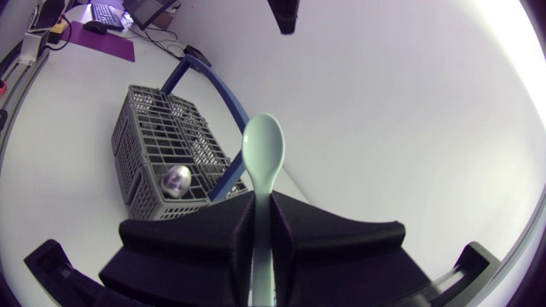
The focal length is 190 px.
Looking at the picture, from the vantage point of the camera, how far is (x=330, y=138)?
2.389ft

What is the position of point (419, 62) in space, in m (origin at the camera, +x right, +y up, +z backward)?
(0.612, 0.323, -0.538)

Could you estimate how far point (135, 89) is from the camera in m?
0.251

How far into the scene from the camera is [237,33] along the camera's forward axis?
107.3 cm

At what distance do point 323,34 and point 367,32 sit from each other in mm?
208

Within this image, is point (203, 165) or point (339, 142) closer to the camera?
point (203, 165)

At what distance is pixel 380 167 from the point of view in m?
0.615

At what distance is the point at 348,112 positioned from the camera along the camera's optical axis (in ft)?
2.292

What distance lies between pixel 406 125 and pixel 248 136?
2.307 feet

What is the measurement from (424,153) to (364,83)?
1.180 feet

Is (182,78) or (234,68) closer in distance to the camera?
(182,78)

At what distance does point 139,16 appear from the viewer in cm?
68.7

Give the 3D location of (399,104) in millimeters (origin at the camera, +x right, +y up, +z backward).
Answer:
(503, 147, -589)

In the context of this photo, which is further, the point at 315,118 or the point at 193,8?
the point at 193,8

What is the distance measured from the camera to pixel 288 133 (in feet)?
2.712

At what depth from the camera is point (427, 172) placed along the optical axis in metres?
0.510

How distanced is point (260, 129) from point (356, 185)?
66.5cm
